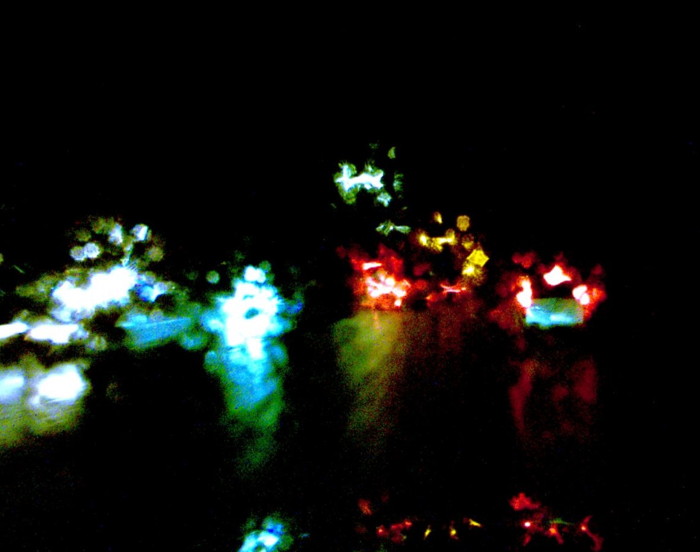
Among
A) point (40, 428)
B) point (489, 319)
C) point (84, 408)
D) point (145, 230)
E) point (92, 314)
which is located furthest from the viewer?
point (145, 230)

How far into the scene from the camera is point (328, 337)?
22503 millimetres

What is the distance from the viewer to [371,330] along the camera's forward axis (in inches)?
2155

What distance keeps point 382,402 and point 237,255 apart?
15.2 m

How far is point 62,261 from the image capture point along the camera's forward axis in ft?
79.2

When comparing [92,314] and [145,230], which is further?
[145,230]

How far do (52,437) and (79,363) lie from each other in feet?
31.1

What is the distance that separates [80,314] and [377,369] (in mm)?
8714

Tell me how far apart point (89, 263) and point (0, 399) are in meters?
15.7

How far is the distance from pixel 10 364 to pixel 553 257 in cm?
1300

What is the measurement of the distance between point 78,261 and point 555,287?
708 inches

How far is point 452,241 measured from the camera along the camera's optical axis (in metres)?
63.6

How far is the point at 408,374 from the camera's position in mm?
10120

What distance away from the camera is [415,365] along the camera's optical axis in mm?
11425

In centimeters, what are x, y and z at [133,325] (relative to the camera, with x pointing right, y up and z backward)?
(-596, -137, -1806)

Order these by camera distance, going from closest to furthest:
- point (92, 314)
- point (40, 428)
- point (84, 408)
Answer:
point (40, 428)
point (84, 408)
point (92, 314)

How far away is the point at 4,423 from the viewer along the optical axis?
8.07m

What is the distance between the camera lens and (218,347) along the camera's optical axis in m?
16.8

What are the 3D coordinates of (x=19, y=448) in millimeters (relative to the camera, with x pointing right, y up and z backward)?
(-3295, -1747, -6727)

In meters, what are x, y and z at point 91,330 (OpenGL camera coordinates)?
(-6.27, -1.33, -16.04)

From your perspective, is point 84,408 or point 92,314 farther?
point 92,314

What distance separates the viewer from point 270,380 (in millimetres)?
22165

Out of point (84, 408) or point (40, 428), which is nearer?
point (40, 428)
